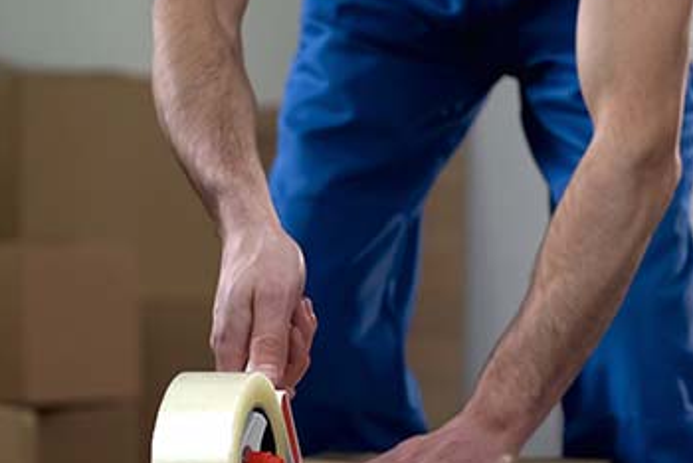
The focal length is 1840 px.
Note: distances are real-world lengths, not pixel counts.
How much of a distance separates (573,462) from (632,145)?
0.27 meters

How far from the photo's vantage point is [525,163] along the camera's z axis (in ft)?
14.3

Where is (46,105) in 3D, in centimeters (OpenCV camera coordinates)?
(-56, -24, 350)

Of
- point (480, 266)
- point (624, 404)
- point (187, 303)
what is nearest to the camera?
point (624, 404)

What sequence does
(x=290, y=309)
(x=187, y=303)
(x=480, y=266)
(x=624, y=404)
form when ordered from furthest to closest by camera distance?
(x=480, y=266), (x=187, y=303), (x=624, y=404), (x=290, y=309)

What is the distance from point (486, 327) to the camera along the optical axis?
14.2ft

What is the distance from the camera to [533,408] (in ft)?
4.56

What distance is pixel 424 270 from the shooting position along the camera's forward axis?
162 inches

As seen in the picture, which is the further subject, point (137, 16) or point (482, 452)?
point (137, 16)

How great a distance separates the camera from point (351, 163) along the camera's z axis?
66.4 inches

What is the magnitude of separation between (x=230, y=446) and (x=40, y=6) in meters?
2.87

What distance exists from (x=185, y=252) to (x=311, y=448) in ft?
6.62

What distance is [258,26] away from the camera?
4.18 meters

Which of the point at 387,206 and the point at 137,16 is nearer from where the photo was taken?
the point at 387,206

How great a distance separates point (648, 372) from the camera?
156 centimetres

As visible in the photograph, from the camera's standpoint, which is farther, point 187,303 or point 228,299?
point 187,303

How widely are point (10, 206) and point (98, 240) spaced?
0.25m

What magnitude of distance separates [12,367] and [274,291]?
198 cm

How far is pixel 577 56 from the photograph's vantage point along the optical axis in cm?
155

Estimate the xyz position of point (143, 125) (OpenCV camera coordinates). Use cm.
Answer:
(-39, -21, 359)

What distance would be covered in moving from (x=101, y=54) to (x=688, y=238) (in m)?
2.45

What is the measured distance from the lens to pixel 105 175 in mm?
3558

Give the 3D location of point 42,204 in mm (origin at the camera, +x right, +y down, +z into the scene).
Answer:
(-568, -50, 3473)
